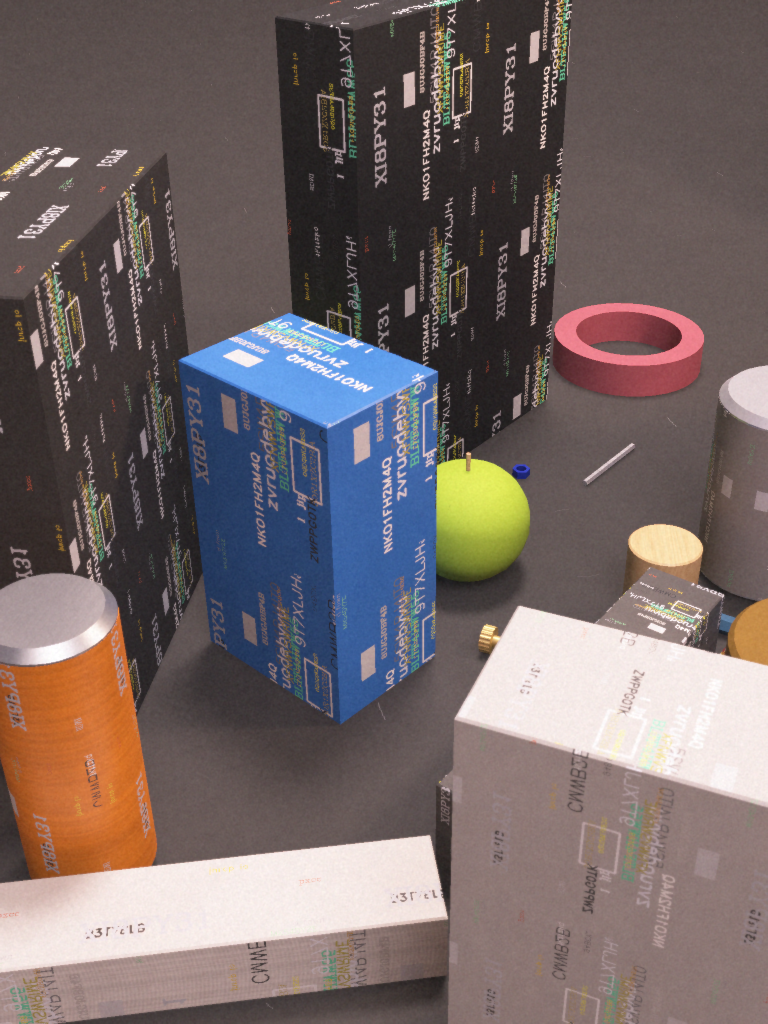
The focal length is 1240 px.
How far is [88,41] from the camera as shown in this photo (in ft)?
6.027

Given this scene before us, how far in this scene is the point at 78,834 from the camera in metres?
0.479

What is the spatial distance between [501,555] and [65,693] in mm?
283

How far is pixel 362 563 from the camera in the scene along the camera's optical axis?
1.831 ft

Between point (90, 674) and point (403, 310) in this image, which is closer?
point (90, 674)

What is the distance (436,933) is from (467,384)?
39.6 cm

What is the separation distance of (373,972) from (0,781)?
203mm

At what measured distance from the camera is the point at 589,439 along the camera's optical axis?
82.1cm

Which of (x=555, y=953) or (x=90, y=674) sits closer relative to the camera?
(x=555, y=953)

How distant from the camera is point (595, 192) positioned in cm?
123.5

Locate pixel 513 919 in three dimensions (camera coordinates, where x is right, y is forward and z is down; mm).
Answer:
(37, 357, 117)

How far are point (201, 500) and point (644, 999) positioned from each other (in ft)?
1.071

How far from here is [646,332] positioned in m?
0.937

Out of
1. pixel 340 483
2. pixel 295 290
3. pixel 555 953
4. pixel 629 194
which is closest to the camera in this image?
pixel 555 953

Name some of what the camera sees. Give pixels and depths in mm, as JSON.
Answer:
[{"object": "box", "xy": [315, 508], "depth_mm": 534}]

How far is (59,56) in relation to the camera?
1.760m

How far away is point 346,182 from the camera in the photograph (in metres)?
0.633

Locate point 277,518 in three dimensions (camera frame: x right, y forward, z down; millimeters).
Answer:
(-48, 557, 3)
